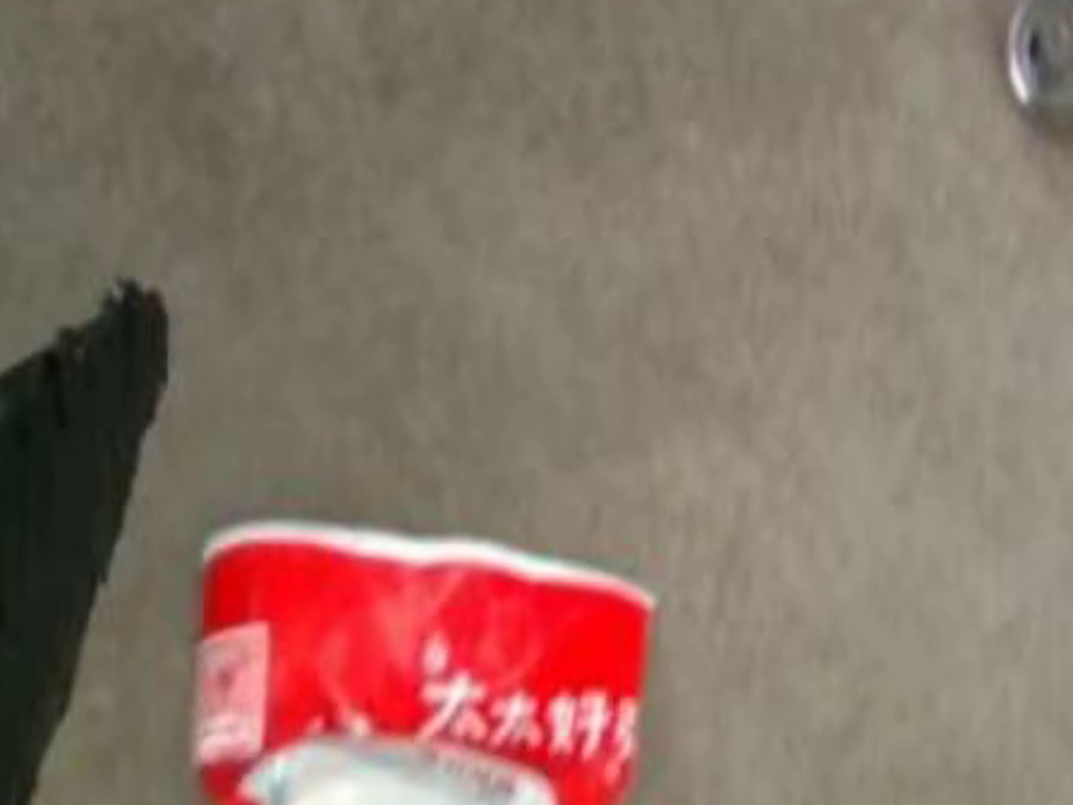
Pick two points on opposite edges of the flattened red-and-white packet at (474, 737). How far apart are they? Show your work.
True size ≈ 14.4 cm
Edge pixels: (196, 709), (634, 754)
Size in pixels = √((634 - 196)² + (754 - 709)²) = 440 px
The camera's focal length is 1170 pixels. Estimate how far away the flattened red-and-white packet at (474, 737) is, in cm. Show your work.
Distance = focal length × true size / size in pixels = 1170 × 14.4 / 440 = 38.3 cm
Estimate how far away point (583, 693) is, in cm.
39.8
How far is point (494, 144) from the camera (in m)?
0.49
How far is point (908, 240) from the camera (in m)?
0.50
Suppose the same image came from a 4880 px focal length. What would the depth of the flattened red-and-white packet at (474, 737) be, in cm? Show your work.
Distance = focal length × true size / size in pixels = 4880 × 14.4 / 440 = 159.7 cm
